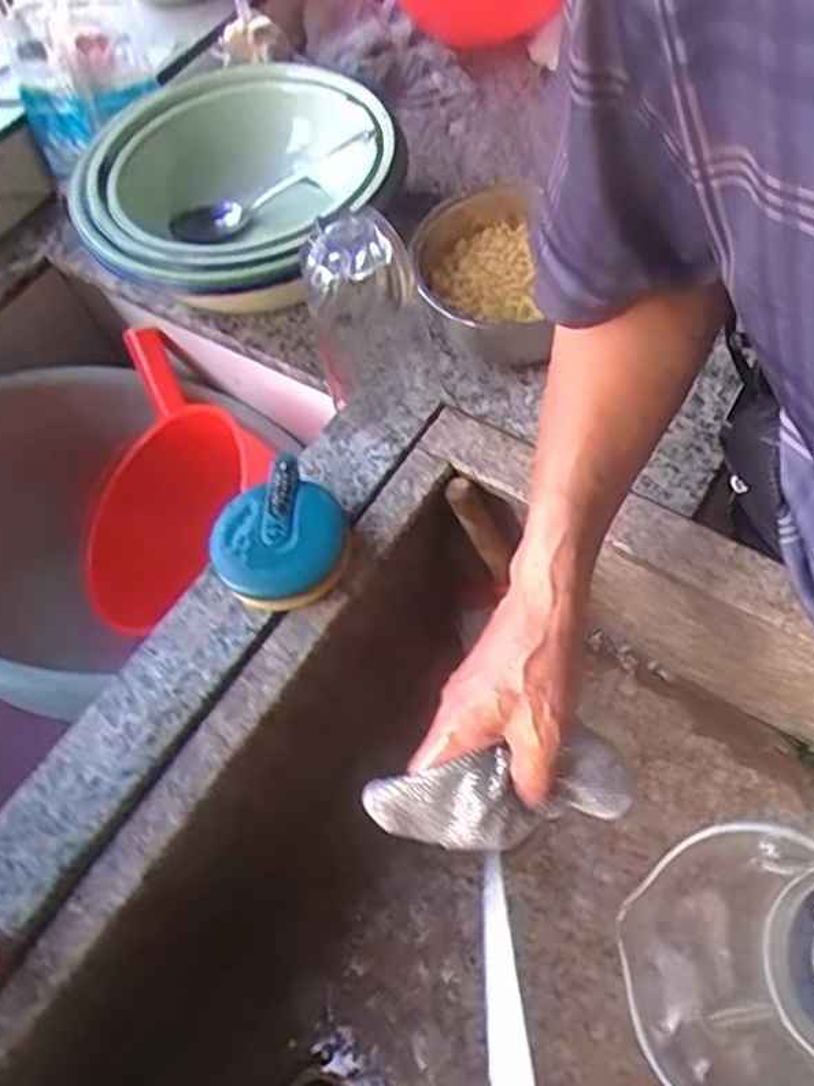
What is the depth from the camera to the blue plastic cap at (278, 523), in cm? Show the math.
Edge pixels: (230, 591), (331, 492)
Real size across the line of sight ~ 9.2 cm
Size in the image = sqrt((331 - 230)**2 + (591 - 492)**2) = 141 px
Focal length ~ 810 px
Depth = focal length * real size / size in the image = 810 * 9.2 / 141 = 52.9 cm
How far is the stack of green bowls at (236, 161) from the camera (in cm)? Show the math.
Edge pixels: (68, 180), (403, 178)
Real size across the line of sight ~ 27.1 cm
Size in the image = sqrt((403 - 68)**2 + (180 - 178)**2) = 335 px
Depth = focal length * real size / size in the image = 810 * 27.1 / 335 = 65.5 cm
